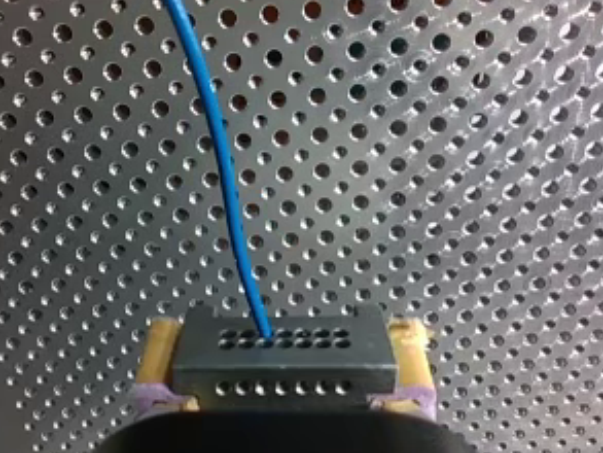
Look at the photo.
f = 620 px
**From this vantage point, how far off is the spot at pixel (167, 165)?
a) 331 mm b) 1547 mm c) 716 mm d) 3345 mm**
a) 331 mm

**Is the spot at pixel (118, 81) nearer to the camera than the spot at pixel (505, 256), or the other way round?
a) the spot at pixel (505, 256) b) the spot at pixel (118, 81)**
b) the spot at pixel (118, 81)

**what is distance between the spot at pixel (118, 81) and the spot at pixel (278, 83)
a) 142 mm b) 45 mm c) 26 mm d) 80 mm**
d) 80 mm

